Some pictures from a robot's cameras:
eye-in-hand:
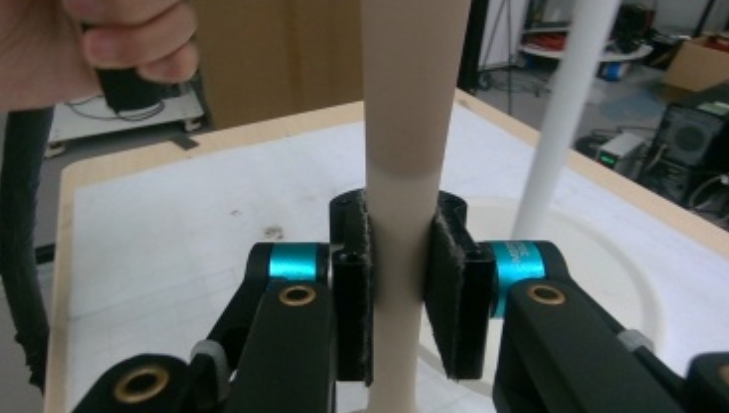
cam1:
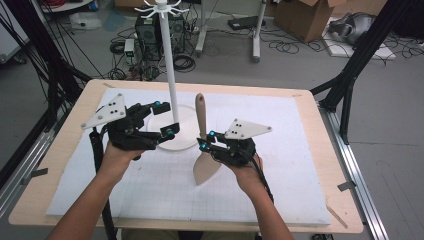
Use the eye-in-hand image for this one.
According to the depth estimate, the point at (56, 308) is 0.32 metres from the camera.
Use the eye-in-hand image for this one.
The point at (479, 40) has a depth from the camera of 1.33 metres.
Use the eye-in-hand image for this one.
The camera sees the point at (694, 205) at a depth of 1.51 metres.
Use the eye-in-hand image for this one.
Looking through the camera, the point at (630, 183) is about 0.51 metres away.
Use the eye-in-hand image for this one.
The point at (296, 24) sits 1.78 metres from the camera.
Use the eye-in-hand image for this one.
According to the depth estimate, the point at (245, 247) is 0.38 metres from the camera.
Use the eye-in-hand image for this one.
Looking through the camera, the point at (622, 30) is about 2.64 metres away.
